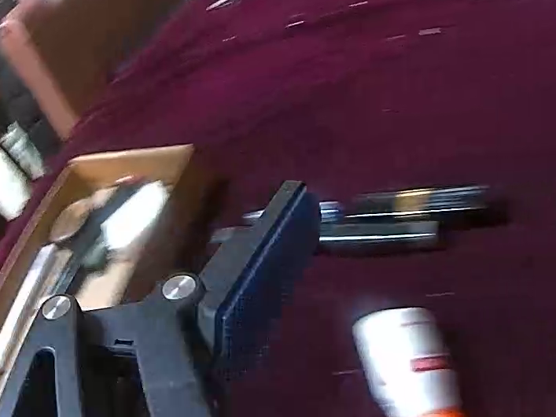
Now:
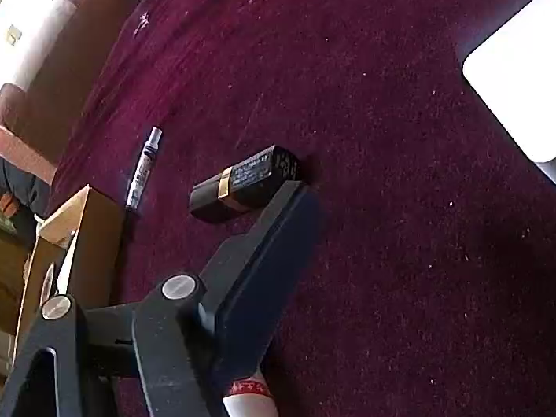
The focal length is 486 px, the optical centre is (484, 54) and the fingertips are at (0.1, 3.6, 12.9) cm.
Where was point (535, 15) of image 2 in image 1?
out of view
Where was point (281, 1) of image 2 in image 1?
[449, 51]
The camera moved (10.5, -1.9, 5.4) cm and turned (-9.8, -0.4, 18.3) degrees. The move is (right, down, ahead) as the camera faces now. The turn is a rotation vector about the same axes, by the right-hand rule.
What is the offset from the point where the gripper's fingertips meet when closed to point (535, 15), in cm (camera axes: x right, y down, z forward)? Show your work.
Match in image 1: out of view, so can't triangulate
Depth ≈ 15.0 cm
Right of the camera = (x - centre x) × depth / focal length = (535 - 484) × 15.0 / 486 = 1.6 cm
Down from the camera = (y - centre y) × depth / focal length = (15 - 54) × 15.0 / 486 = -1.2 cm
From the fingertips = (right, down, depth) - fingertips = (1.6, -1.2, 15.0) - (0.1, 3.6, 12.9) = (1.5, -4.8, 2.1) cm
Between the fingers? no
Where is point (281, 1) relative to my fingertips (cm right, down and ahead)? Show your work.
Match in image 1: (449, 51)
Lens distortion: too large to triangulate
Depth ≈ 32.2 cm
Right of the camera ≈ -14.3 cm
Down from the camera ≈ -3.8 cm
From the fingertips = (right, down, depth) - fingertips = (-14.3, -3.8, 32.2) - (0.1, 3.6, 12.9) = (-14.4, -7.4, 19.3) cm
Between the fingers? no
